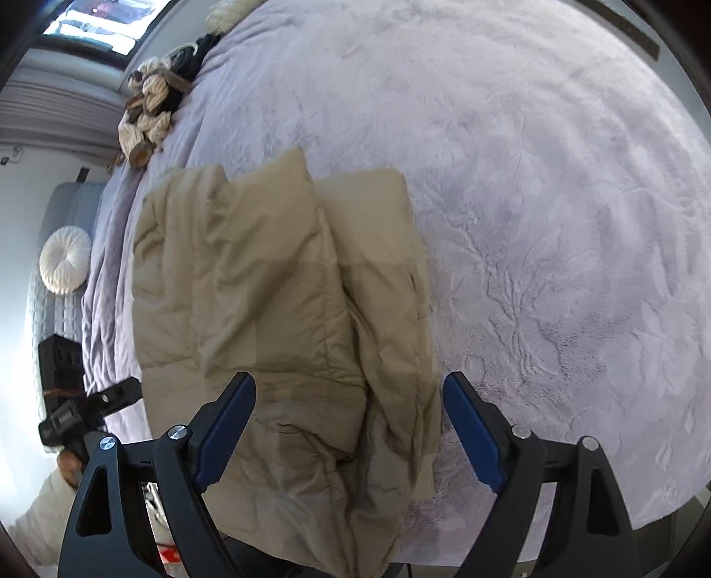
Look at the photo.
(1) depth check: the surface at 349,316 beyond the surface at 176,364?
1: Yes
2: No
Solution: 2
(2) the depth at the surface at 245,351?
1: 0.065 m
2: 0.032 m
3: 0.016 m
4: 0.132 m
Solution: 4
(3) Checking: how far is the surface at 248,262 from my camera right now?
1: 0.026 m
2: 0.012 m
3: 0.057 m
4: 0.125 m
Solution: 4
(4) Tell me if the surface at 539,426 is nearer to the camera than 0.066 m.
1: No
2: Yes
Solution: 1
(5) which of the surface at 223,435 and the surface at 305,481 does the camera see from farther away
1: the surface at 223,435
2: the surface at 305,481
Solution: 2
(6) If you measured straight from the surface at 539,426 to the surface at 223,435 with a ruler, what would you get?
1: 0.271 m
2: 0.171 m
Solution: 2
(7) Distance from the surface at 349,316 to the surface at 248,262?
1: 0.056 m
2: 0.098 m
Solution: 1
